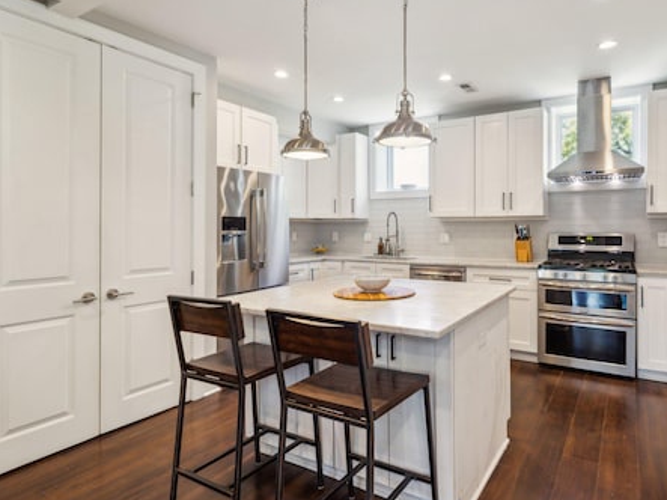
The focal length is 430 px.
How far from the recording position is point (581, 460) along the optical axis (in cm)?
228

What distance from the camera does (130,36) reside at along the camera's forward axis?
2.96 m

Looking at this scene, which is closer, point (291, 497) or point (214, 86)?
point (291, 497)

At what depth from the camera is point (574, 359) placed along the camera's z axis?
3639 millimetres

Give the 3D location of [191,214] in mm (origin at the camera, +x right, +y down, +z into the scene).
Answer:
(-1010, -267, 3308)

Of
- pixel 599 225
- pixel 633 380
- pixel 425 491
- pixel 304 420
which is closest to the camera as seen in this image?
pixel 425 491

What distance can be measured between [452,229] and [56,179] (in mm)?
3764

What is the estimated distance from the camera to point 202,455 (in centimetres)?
259

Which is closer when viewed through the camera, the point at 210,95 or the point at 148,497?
the point at 148,497

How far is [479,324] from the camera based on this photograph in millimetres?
2084

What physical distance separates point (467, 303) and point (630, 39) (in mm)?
2379

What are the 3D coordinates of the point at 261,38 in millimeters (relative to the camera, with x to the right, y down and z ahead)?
(-493, -1501, 3089)

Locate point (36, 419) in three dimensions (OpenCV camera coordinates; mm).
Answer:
(-1599, 920, 2626)

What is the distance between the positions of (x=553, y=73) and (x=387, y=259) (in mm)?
2449

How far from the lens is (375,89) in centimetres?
411

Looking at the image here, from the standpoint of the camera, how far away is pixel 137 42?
9.63 ft

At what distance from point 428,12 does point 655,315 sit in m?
2.95

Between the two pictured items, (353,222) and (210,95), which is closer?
(210,95)

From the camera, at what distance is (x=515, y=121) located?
412cm

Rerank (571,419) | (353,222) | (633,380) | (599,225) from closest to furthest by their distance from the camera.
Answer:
(571,419), (633,380), (599,225), (353,222)

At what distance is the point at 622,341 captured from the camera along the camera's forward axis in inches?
135

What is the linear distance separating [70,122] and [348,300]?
6.27ft

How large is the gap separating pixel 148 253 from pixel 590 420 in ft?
10.3
